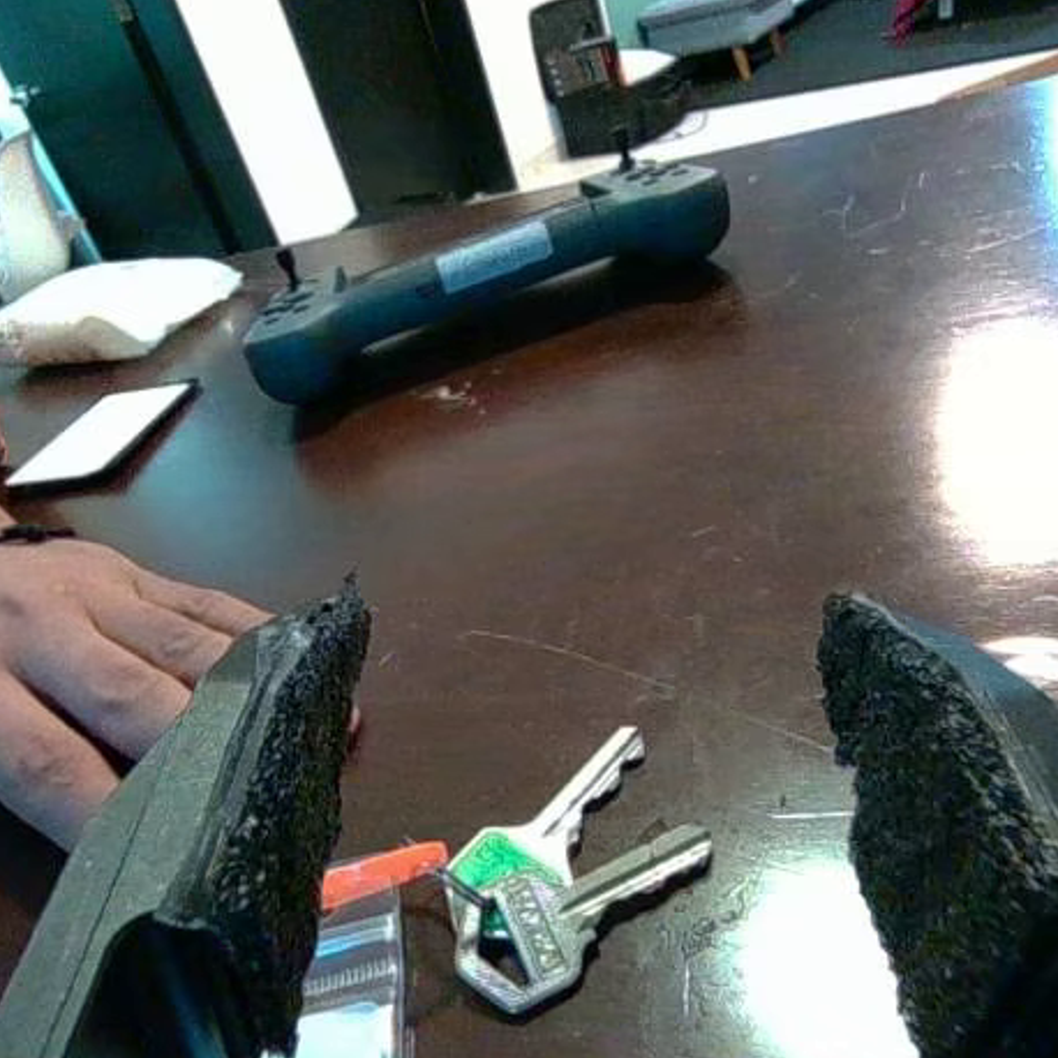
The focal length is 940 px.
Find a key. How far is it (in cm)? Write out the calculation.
Pixel: (550, 918)
Edge pixels: (459, 974), (708, 838)
Size in the image = √((708 − 459)² + (974 − 838)²) = 284 px
Physical size ≈ 5.2 cm
Distance = focal length × physical size ÷ size in the image = 940 × 5.2 ÷ 284 = 17.2 cm
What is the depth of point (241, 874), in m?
0.072
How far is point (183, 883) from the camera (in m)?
0.068
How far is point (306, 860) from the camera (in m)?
0.085
